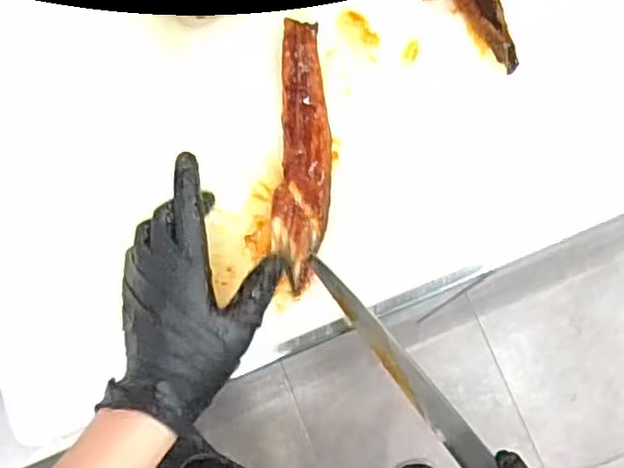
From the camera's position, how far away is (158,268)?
0.434 m

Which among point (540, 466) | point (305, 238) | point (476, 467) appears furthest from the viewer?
point (540, 466)

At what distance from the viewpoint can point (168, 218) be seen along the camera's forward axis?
1.449ft

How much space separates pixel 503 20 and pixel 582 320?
0.976 metres

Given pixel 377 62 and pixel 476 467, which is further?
pixel 377 62

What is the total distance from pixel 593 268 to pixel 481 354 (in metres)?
0.291

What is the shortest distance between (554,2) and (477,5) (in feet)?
0.223

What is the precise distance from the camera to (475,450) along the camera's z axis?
1.443ft

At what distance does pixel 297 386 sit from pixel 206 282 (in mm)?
927

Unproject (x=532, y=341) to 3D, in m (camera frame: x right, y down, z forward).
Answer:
(0.446, 0.216, 1.332)

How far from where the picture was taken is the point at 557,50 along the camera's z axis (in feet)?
1.767

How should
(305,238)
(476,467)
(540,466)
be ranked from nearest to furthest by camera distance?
(476,467) → (305,238) → (540,466)

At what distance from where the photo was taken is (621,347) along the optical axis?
1.341m

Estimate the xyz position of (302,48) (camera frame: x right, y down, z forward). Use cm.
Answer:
(-0.7, -14.8, 52.5)

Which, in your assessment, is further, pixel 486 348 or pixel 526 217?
pixel 486 348

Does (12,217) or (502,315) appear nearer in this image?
(12,217)

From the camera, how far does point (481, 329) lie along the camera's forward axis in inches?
52.42

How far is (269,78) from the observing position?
0.526m

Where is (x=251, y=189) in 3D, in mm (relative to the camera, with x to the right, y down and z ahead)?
(-47, -35, 510)

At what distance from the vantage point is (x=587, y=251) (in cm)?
135.1

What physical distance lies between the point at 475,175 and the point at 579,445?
3.195ft

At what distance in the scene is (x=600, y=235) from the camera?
4.416 ft

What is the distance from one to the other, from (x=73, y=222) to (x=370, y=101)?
0.845 ft
